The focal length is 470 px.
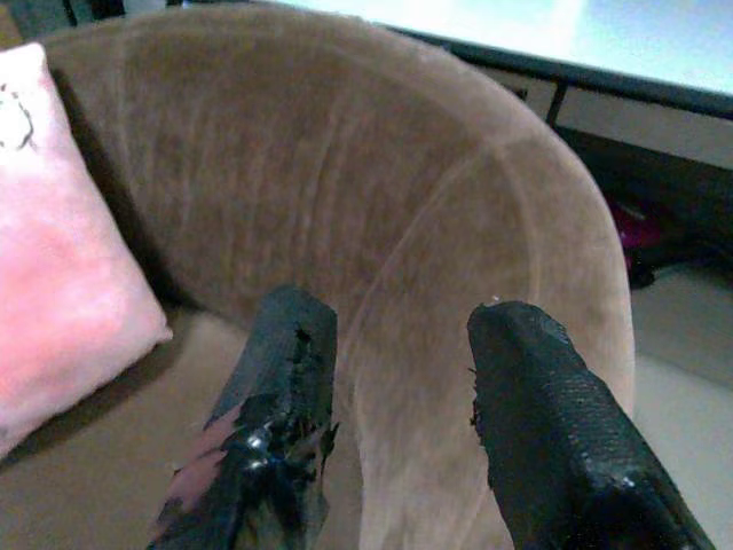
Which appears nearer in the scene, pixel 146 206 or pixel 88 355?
pixel 88 355

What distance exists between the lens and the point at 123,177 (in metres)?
0.562

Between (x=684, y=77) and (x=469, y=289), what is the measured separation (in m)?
0.325

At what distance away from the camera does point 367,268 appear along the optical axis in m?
0.439

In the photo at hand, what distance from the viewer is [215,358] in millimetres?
581

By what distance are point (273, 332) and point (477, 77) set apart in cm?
41.6

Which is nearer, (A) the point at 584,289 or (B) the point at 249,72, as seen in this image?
(A) the point at 584,289

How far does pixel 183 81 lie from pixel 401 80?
0.849ft

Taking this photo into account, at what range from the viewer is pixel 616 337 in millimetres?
292

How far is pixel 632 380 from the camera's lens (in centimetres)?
28.6

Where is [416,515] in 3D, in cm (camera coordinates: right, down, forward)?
(2.8, 15.1, 29.1)

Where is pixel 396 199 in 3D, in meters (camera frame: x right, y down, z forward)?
(0.023, -0.065, 0.414)

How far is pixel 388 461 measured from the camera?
35.2 centimetres

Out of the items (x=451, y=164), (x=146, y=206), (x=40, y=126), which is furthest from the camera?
(x=146, y=206)

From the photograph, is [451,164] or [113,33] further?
[113,33]

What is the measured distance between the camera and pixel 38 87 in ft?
1.572

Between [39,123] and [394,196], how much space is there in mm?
373

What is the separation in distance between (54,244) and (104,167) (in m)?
0.148

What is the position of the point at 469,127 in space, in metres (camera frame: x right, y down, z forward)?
(0.083, -0.124, 0.395)

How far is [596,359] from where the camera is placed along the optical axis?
284 mm

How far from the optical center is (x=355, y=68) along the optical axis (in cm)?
45.4

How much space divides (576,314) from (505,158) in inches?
5.62

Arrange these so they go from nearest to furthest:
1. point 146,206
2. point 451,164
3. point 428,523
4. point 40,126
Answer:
point 428,523
point 451,164
point 40,126
point 146,206
